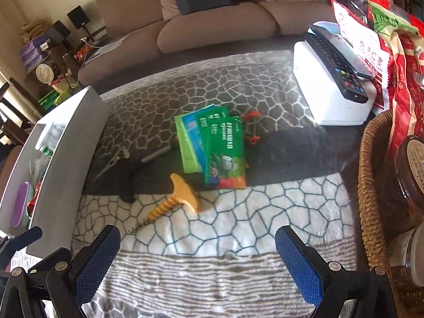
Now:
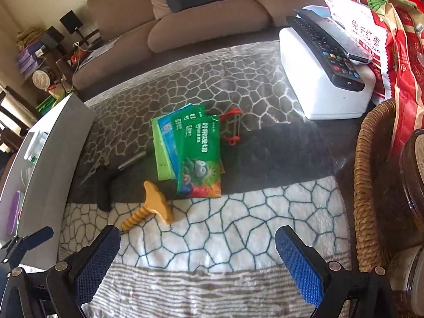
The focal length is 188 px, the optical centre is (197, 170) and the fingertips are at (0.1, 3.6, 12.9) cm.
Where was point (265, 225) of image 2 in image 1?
[285, 213]
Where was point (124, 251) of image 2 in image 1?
[150, 240]
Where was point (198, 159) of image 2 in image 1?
[224, 154]
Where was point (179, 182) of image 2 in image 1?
[206, 174]
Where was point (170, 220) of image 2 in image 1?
[199, 209]
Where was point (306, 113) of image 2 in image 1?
[316, 119]
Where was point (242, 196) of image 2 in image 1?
[264, 188]
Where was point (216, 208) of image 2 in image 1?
[242, 198]
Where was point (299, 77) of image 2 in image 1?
[312, 88]
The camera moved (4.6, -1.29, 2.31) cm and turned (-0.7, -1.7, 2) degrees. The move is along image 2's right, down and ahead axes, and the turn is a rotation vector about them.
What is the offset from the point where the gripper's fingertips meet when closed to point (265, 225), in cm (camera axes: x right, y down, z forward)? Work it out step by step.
In image 1: (285, 213)
Lens distortion: too large to triangulate
Depth: about 19.7 cm
Right of the camera: about 7.7 cm
Down from the camera: about 6.2 cm
From the fingertips = (right, down, depth) - fingertips = (7.7, 6.2, 19.7) - (0.1, 3.6, 12.9) = (7.6, 2.6, 6.8) cm
If I closed now, would that point be between the fingertips? no
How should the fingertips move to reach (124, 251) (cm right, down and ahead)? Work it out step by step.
In image 1: (150, 240)
Lens distortion: too large to triangulate
Depth: about 23.7 cm
Right of the camera: about -10.5 cm
Down from the camera: about 11.6 cm
From the fingertips = (right, down, depth) - fingertips = (-10.5, 11.6, 23.7) - (0.1, 3.6, 12.9) = (-10.6, 8.0, 10.8) cm
If I closed now, would that point be between the fingertips? no
